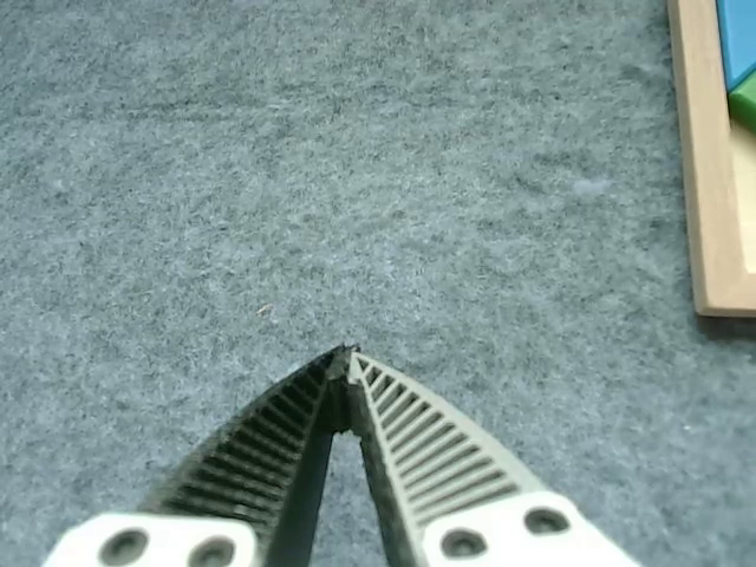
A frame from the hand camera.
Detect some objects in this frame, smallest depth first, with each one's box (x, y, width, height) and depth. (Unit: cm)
- wooden tray: [669, 0, 87, 317], 14.5 cm
- green block: [729, 72, 27, 61], 14.7 cm
- blue block: [717, 0, 39, 92], 15.5 cm

